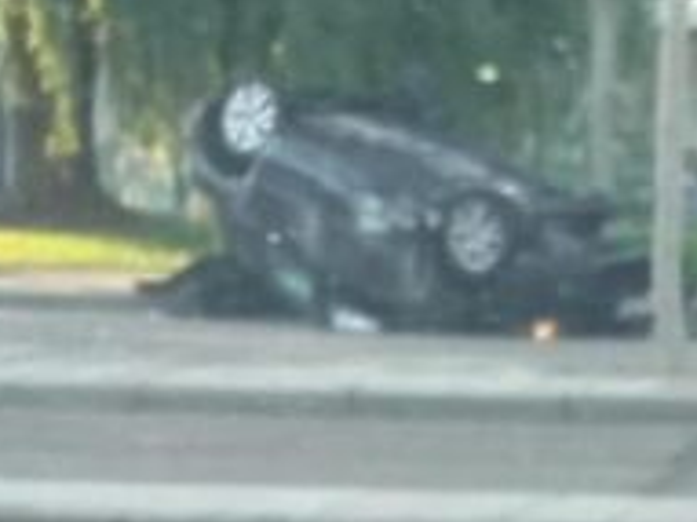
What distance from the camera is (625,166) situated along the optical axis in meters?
33.4

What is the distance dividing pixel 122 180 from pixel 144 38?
7.56 metres

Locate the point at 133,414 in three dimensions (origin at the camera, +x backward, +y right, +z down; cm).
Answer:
(-1641, -96, 69)

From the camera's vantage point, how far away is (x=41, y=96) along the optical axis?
115 ft

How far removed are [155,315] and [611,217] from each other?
11.2 ft

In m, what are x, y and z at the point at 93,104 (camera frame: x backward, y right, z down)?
(-34.62, -2.41, -1.48)

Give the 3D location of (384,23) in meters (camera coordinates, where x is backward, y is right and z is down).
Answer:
(-30.82, 0.31, -2.00)

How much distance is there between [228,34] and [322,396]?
15333mm

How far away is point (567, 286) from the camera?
2294 centimetres

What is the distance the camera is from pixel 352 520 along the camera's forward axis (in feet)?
36.4

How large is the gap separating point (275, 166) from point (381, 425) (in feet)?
24.4

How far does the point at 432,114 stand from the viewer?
80.5 feet

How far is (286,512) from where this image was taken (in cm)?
1121

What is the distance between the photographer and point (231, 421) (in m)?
16.2

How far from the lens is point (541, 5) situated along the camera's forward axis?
103ft

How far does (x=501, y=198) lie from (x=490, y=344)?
1.52 m

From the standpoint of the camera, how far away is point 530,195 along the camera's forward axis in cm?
2297

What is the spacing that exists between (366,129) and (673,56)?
5.71 m
